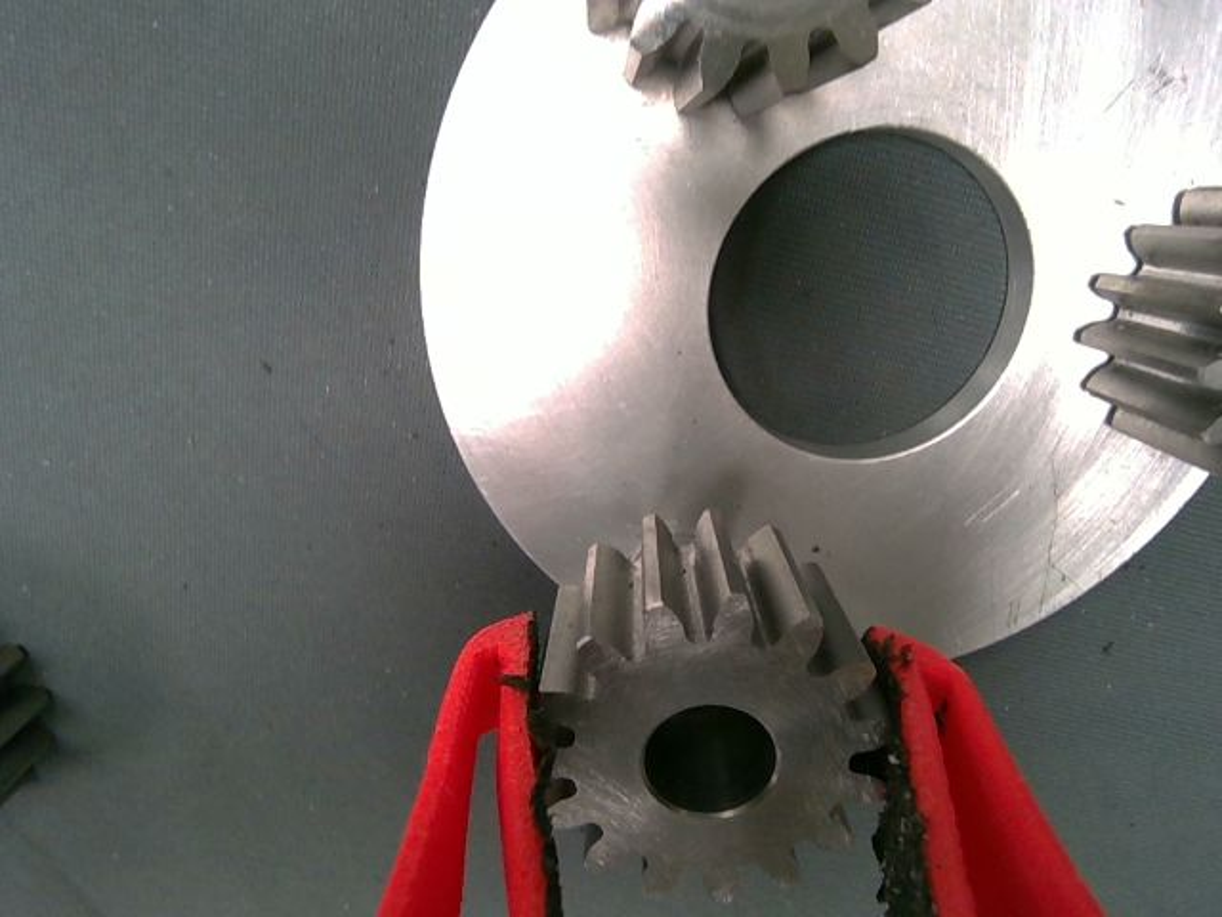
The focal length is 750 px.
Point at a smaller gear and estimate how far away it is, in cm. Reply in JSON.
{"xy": [707, 755], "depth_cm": 8.8}
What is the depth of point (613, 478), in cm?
12.5
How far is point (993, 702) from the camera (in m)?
0.15
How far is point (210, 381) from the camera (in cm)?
12.5
